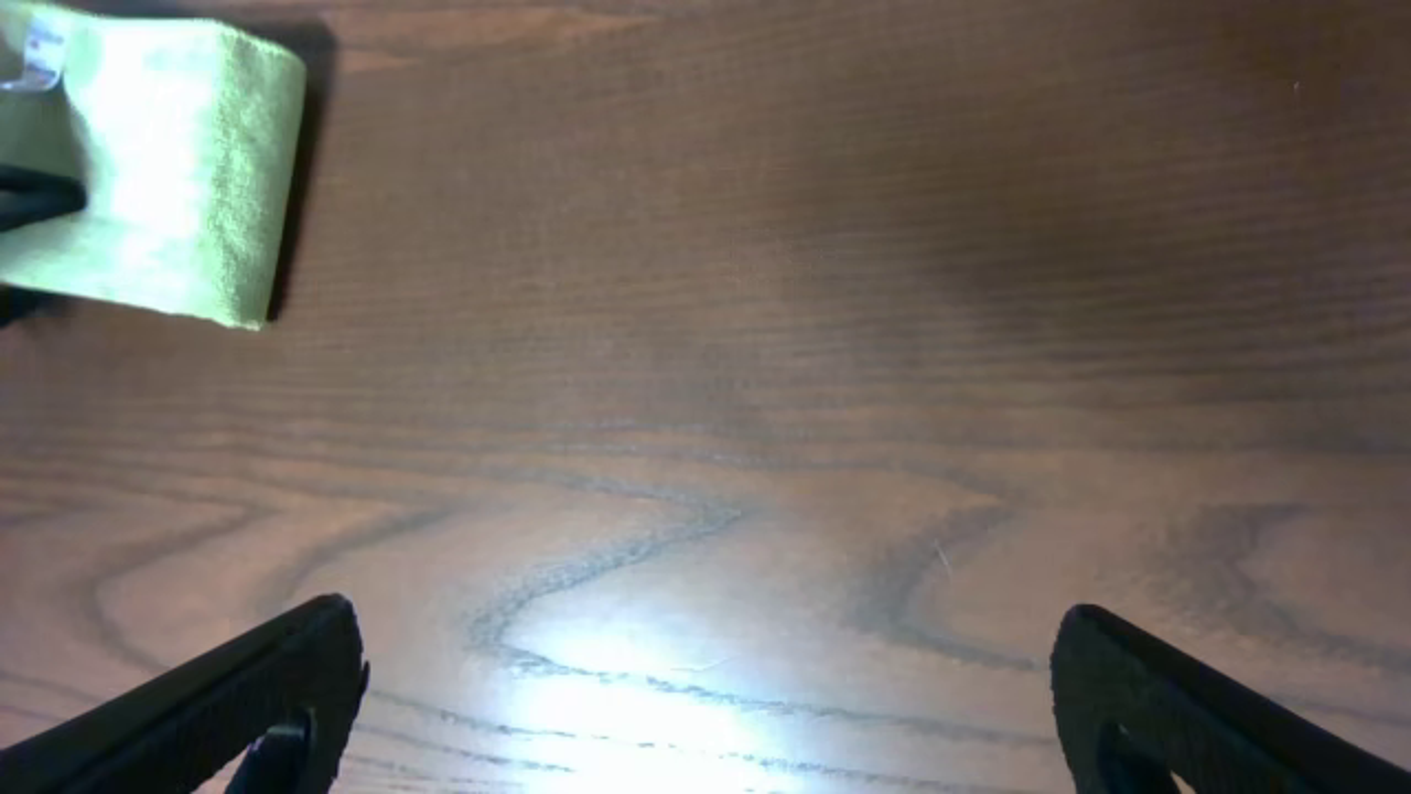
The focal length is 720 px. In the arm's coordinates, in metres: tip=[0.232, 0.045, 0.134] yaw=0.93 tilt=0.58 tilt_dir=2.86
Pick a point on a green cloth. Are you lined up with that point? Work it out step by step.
Green cloth: at (164, 122)
Where the gripper would land: (799, 550)
Error right in the image ≈ -0.237 m
Error up in the image ≈ 0.156 m
Image right, in the arm's axes = (cos(yaw), sin(yaw)) = (cos(0.93), sin(0.93)) = (0.598, 0.802)
Image up, in the arm's axes = (-sin(yaw), cos(yaw)) = (-0.802, 0.598)
Move = error right × image right + error up × image up = -0.237 × (0.598, 0.802) + 0.156 × (-0.802, 0.598) = (-0.267, -0.097) m
New position = tip + move = (0.232, 0.045) + (-0.267, -0.097) = (-0.035, -0.052) m
Distance to move = √((-0.267)² + (-0.097)²) = 0.284 m
Lined up (within 0.02 m)? 0.284 ≥ 0.02, so no
